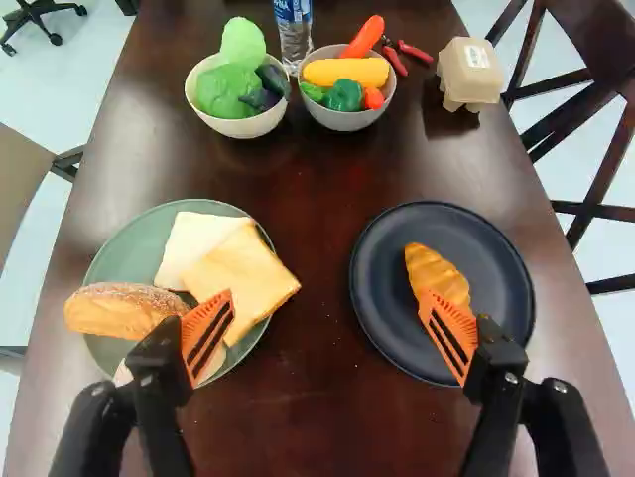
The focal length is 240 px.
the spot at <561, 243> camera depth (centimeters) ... 37
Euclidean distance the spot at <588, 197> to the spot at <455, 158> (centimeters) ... 36
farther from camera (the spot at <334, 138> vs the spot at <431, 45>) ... spot at <431, 45>
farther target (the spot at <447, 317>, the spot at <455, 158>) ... spot at <455, 158>
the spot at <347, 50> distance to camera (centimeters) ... 40
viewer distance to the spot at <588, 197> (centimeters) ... 50
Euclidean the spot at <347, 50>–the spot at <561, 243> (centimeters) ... 48
